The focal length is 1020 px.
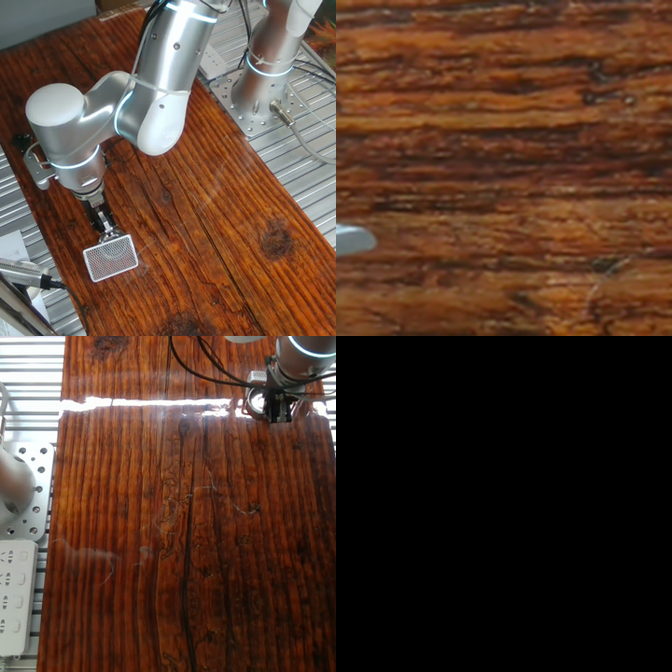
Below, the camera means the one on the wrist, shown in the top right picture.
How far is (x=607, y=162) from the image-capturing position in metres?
0.269

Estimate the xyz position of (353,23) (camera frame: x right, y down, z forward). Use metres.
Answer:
(-0.041, -0.039, 0.281)

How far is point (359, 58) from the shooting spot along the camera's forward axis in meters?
0.281

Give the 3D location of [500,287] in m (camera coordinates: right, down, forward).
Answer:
(-0.001, 0.032, 0.273)

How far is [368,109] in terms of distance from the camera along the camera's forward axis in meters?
0.280

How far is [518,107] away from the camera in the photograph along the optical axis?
0.896 ft

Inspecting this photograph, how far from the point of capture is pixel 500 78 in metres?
0.274

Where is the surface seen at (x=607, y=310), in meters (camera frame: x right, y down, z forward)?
(0.027, 0.037, 0.268)

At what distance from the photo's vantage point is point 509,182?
0.273 m

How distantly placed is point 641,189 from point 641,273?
0.022m

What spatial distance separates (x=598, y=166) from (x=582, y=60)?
2.8 cm

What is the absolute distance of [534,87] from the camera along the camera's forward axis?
27.3cm

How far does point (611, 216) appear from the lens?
0.268 metres

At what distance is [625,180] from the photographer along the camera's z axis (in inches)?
10.55
